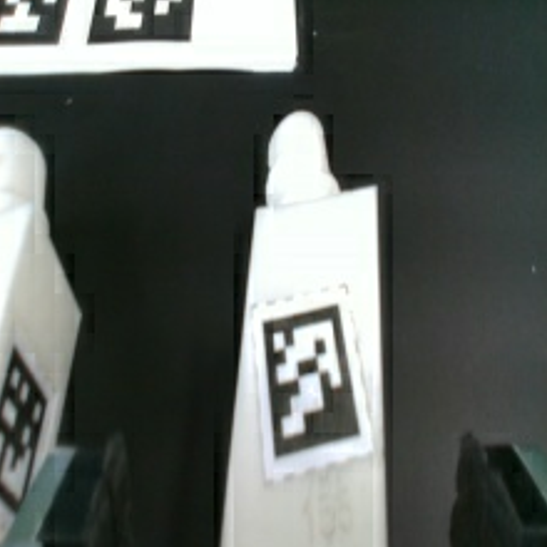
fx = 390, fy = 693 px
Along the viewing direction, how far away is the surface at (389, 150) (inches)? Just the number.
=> 6
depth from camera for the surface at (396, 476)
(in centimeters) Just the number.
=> 12
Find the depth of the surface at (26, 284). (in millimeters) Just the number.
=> 108
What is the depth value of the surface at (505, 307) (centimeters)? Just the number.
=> 14
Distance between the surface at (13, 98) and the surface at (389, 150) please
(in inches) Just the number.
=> 6
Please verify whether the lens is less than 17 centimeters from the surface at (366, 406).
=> yes
